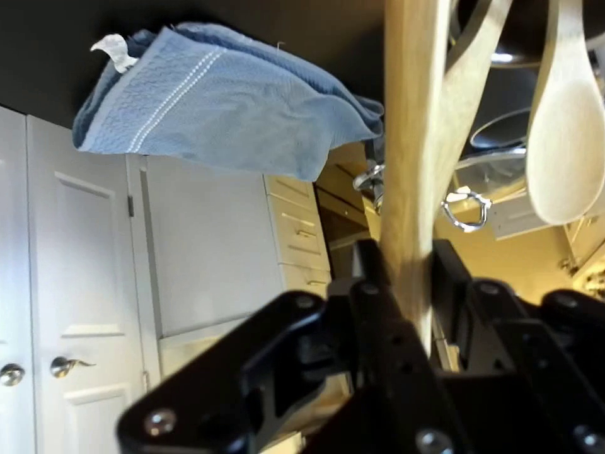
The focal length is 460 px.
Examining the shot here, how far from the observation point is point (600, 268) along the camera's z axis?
2.275 meters

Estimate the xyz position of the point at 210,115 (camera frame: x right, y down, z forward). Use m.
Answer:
(-0.106, -0.130, 0.544)

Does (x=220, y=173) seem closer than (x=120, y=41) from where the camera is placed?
No

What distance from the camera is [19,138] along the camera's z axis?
1797 mm

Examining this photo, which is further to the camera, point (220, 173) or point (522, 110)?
point (220, 173)

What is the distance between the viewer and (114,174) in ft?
7.141

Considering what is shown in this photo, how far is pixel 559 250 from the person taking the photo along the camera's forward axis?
3740mm

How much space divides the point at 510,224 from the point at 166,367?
1.763 meters

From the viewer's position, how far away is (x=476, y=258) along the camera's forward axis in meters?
4.068

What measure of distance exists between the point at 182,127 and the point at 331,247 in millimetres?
1909

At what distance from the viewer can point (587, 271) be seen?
2704mm

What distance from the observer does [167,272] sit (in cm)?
216.2

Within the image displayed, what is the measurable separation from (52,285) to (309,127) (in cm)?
147.8

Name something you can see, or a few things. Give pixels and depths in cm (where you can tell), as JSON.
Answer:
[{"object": "wooden spatula", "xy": [466, 94]}, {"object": "wooden spoon", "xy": [570, 151], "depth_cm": 25.8}, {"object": "pale wooden handle", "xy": [413, 126], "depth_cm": 14.0}]

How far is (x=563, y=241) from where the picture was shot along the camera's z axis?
12.232 feet

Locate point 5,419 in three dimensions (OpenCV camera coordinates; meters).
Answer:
(-0.906, 0.588, 1.460)

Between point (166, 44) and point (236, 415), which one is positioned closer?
point (236, 415)

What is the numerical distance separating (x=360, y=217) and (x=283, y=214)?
3.497 ft
